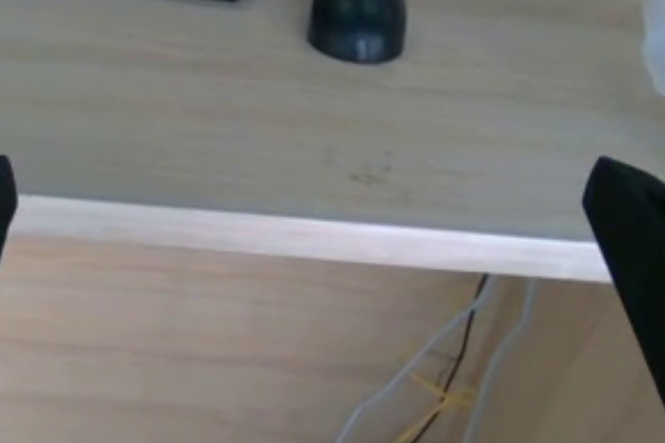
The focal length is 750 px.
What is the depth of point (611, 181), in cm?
12.4
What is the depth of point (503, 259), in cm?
27.7
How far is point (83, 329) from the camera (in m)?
1.001
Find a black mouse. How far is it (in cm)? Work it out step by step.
Location: (359, 14)
Edge pixels: (311, 14), (405, 14)
Span in the image = 405 - 311 = 94 px
Physical span: about 5.0 cm
Distance = focal length * physical span / span in the image = 750 * 5.0 / 94 = 39.9 cm
